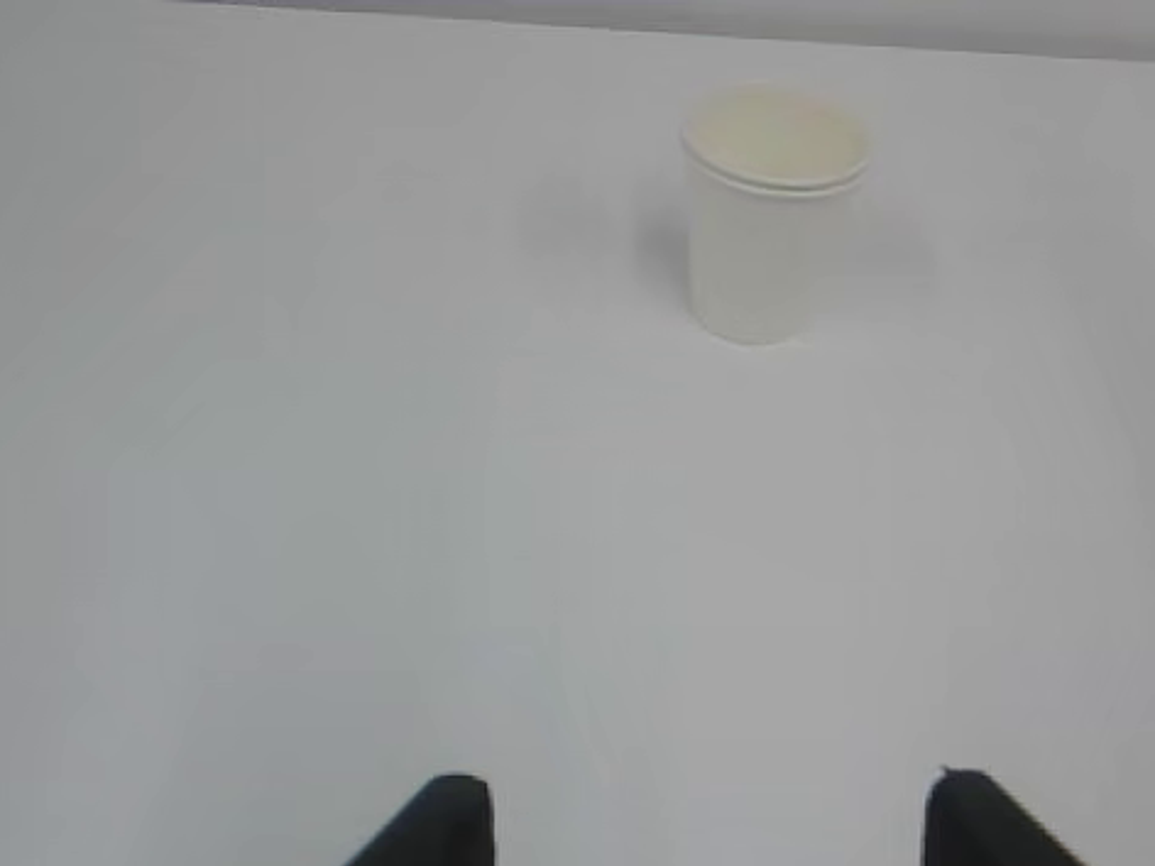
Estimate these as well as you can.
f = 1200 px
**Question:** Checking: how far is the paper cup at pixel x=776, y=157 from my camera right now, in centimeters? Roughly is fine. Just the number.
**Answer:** 49

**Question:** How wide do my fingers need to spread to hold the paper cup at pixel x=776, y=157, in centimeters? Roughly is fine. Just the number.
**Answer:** 6

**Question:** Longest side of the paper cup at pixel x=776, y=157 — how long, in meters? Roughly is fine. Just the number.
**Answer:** 0.10

